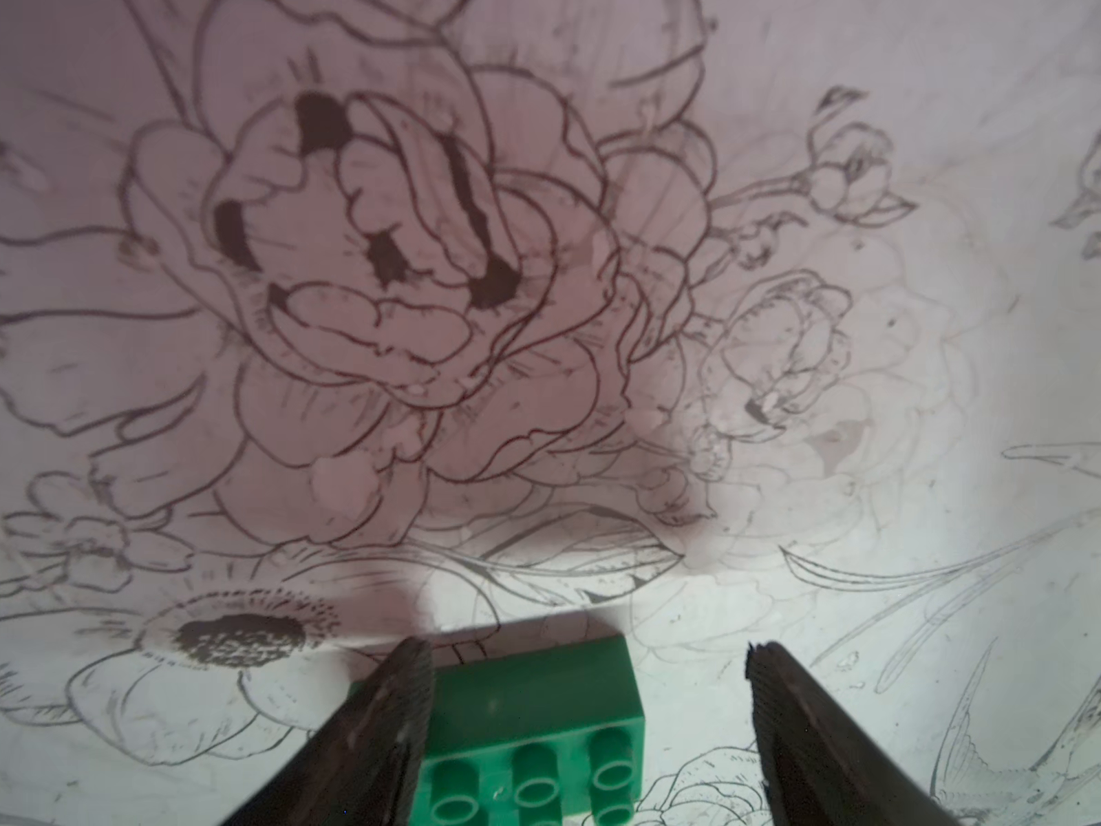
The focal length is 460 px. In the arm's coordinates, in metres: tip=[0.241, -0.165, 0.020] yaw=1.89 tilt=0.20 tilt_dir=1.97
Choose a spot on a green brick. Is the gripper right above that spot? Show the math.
Green brick: pixel (535, 721)
Where the gripper would land: (585, 609)
Gap right in the image: about -0.014 m
Gap up in the image: about -0.012 m
Image right, in the arm's axes = (cos(yaw), sin(yaw)) = (cos(1.89), sin(1.89)) = (-0.314, 0.949)
Image up, in the arm's axes = (-sin(yaw), cos(yaw)) = (-0.949, -0.314)
Move = gap right * image right + gap up * image up = -0.014 * (-0.314, 0.949) + (-0.012) * (-0.949, -0.314) = (0.016, -0.010) m
New position = tip + move = (0.241, -0.165) + (0.016, -0.010) = (0.257, -0.175) m
Length of the move = sqrt(0.016^2 + (-0.010)^2) = 0.019 m
Lined up (within 0.02 m)? 0.019 < 0.02, so yes
